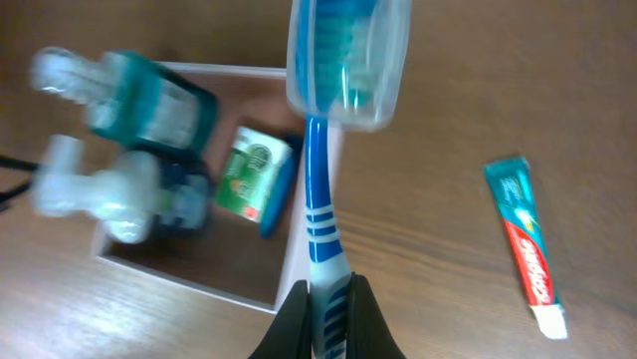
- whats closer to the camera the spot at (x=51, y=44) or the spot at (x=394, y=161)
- That's the spot at (x=394, y=161).
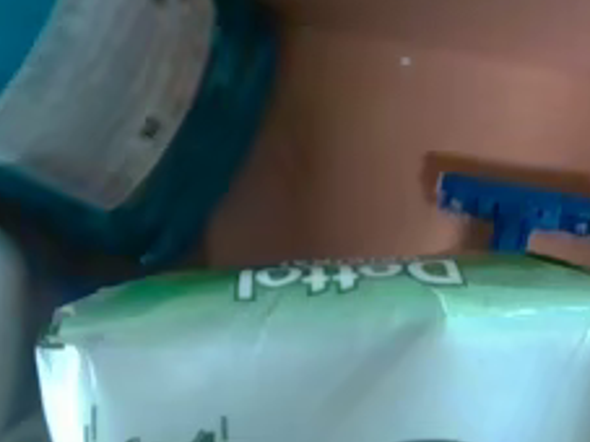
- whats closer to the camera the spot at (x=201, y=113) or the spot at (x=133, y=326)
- That's the spot at (x=133, y=326).
